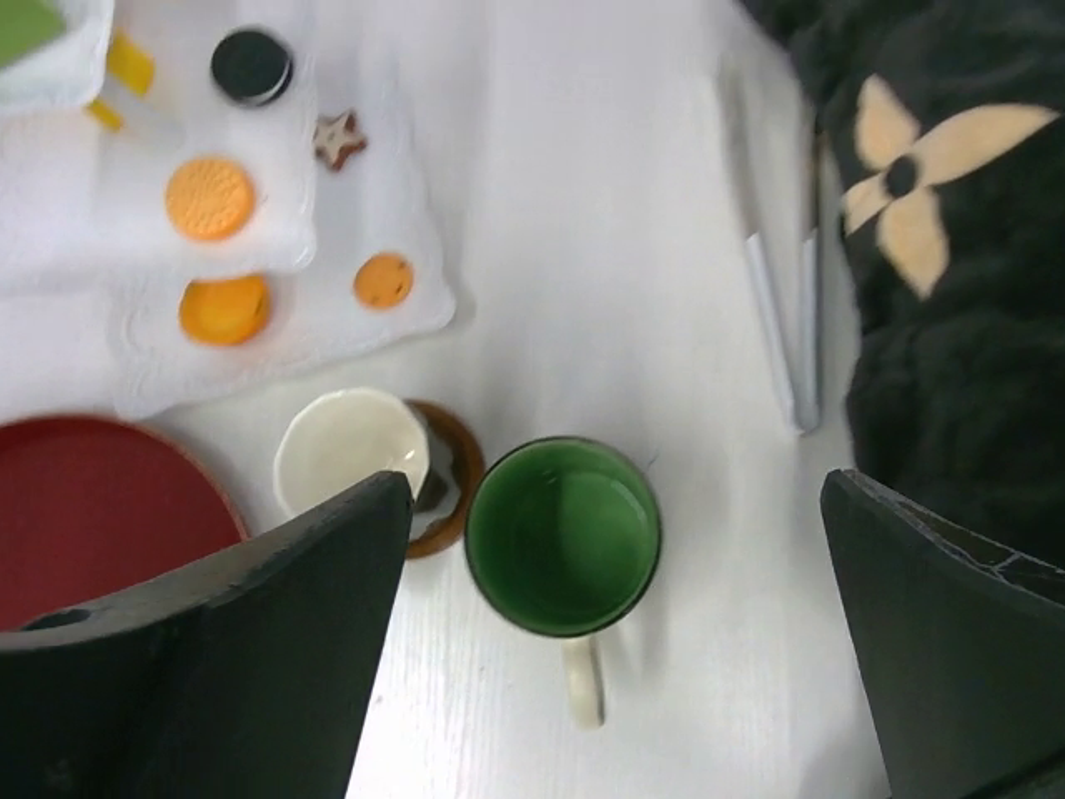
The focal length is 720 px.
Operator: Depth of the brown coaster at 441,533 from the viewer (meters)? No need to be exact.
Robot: About 0.48 m.
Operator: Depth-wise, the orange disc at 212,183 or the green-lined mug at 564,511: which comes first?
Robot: The orange disc, I think.
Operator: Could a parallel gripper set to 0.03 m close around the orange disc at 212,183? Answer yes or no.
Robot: no
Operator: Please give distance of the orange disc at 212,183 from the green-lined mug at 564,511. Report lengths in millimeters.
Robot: Best guess: 282 mm.
